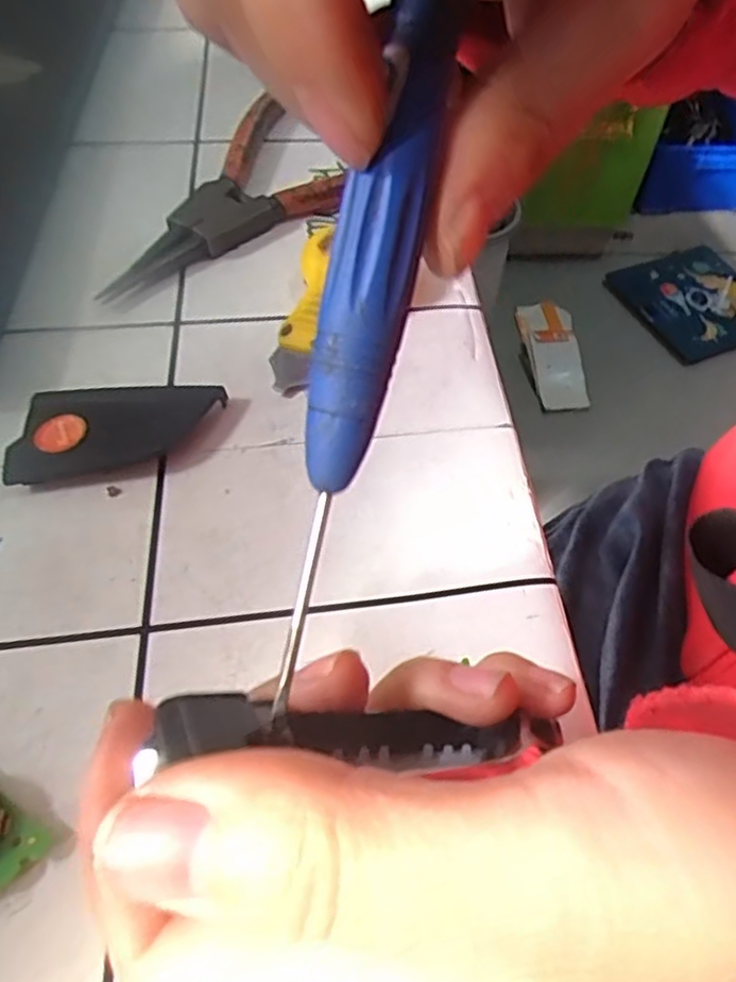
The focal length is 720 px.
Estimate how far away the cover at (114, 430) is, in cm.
20.7
